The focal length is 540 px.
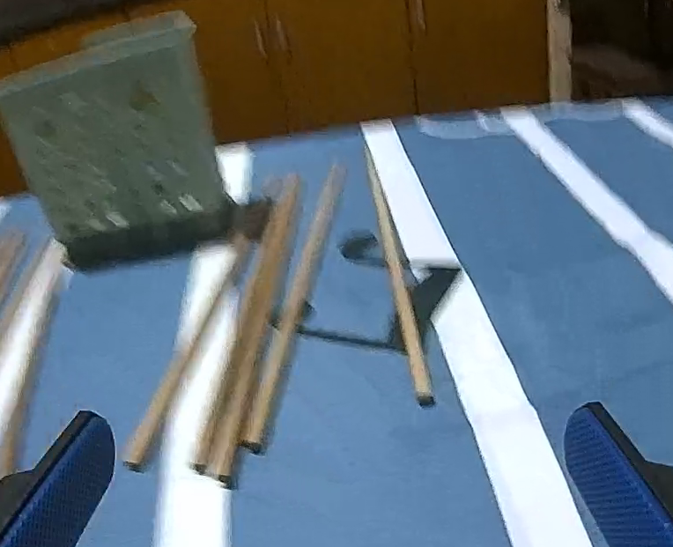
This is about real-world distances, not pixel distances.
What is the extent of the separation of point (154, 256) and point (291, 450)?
193 millimetres

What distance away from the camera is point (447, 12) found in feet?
4.42

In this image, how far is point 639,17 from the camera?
1.33 meters

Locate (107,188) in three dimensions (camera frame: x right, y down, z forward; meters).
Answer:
(-0.149, -0.054, 0.329)

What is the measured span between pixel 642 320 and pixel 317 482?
0.583 feet

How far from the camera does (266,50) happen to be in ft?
4.53

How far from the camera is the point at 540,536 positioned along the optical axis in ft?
0.56

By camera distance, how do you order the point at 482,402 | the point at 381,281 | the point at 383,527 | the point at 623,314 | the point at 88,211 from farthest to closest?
the point at 88,211, the point at 381,281, the point at 623,314, the point at 482,402, the point at 383,527

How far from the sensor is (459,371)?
0.789ft

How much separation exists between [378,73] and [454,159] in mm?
1132

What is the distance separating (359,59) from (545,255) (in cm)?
126.0

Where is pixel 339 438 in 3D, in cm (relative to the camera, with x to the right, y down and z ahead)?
(0.1, 6.9, 22.0)

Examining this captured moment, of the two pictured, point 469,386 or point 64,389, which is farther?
point 64,389

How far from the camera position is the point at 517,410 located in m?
0.22

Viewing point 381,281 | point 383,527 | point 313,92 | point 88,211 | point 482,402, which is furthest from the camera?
point 313,92

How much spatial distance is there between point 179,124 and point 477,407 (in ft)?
0.76

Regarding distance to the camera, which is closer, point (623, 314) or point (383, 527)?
point (383, 527)

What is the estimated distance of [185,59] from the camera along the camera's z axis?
290 millimetres

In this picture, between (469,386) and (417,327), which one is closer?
(469,386)

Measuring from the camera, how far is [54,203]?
333mm

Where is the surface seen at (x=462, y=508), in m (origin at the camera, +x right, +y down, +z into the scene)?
(0.047, 0.088, 0.185)

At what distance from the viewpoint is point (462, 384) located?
23.4 cm

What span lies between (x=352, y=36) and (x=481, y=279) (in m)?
1.26
